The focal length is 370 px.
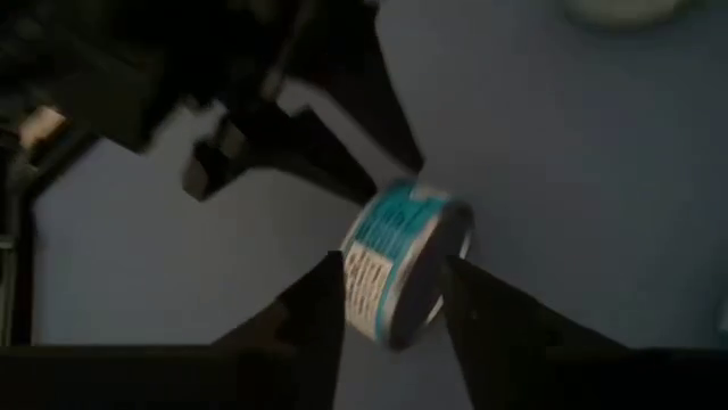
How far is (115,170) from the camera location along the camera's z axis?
1.417 feet

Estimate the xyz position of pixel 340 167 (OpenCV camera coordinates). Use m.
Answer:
(-0.013, -0.021, 0.193)

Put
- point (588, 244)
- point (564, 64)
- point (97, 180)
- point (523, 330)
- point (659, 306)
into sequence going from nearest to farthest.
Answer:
point (523, 330) < point (659, 306) < point (588, 244) < point (564, 64) < point (97, 180)

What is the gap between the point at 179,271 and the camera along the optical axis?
0.328m

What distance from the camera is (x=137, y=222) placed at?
379 millimetres

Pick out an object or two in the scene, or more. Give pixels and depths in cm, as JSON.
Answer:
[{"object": "teal-labelled tin", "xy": [405, 273], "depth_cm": 14.8}]

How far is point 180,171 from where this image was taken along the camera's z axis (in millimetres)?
377

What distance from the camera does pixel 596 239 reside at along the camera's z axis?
0.199 metres

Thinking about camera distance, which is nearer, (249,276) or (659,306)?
(659,306)

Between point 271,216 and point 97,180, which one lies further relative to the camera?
point 97,180

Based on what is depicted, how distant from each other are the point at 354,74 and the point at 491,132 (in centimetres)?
12.8

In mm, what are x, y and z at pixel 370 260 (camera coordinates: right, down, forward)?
(2, 22, 154)

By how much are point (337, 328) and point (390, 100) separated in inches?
4.47

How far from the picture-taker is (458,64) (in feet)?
0.906

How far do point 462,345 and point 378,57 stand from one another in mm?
130

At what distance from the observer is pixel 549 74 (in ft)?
0.796

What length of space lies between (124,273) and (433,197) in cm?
33.8

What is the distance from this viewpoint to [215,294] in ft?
0.986
